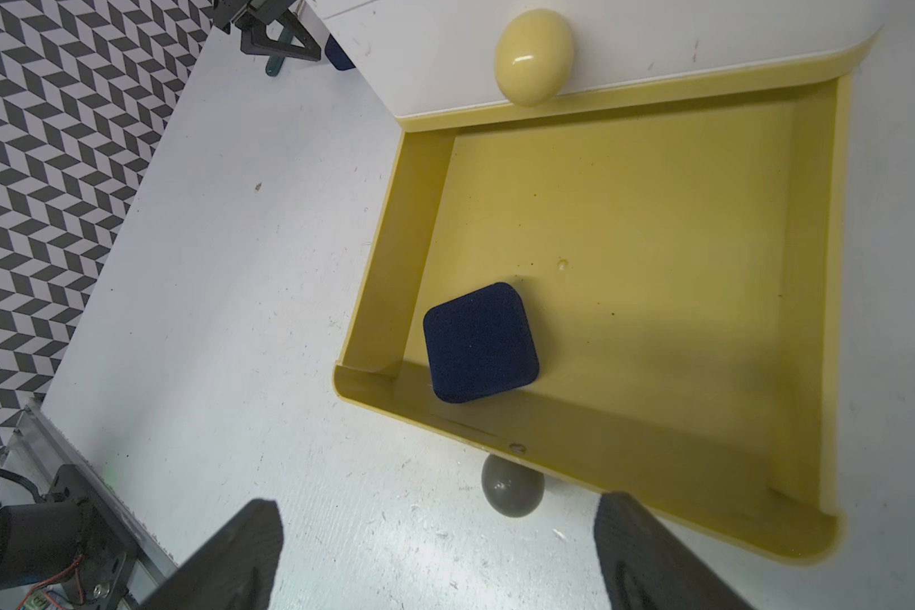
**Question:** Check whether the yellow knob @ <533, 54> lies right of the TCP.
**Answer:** yes

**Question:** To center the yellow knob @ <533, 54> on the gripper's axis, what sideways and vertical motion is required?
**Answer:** Go 3.6 centimeters right and 9.9 centimeters up.

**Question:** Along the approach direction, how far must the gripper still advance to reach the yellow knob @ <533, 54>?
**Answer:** 9.1 centimeters along the approach axis.

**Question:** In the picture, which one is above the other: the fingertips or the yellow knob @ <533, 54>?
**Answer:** In the picture, the yellow knob @ <533, 54> is above the fingertips.

